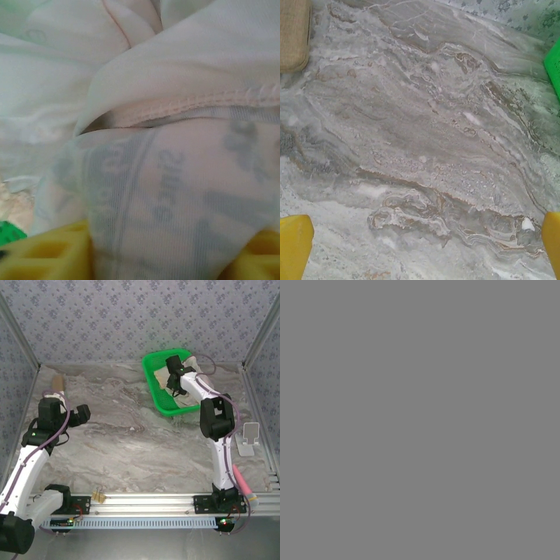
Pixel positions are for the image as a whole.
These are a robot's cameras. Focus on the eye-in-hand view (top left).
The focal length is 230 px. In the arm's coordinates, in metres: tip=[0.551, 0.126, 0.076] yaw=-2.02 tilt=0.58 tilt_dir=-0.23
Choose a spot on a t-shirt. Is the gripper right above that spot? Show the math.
T-shirt: pixel (170, 174)
Where the gripper would land: (155, 226)
Offset right in the image ≈ 0.008 m
Offset up in the image ≈ 0.022 m
Image right, in the arm's axes = (cos(yaw), sin(yaw)) = (cos(-2.02), sin(-2.02)) = (-0.434, -0.901)
Image up, in the arm's axes = (-sin(yaw), cos(yaw)) = (0.901, -0.434)
Move = offset right × image right + offset up × image up = 0.008 × (-0.434, -0.901) + 0.022 × (0.901, -0.434) = (0.016, -0.017) m
New position = tip + move = (0.551, 0.126) + (0.016, -0.017) = (0.567, 0.109) m
Distance to move = √(0.016² + (-0.017)²) = 0.023 m
Lined up (within 0.02 m)? 0.023 ≥ 0.02, so no
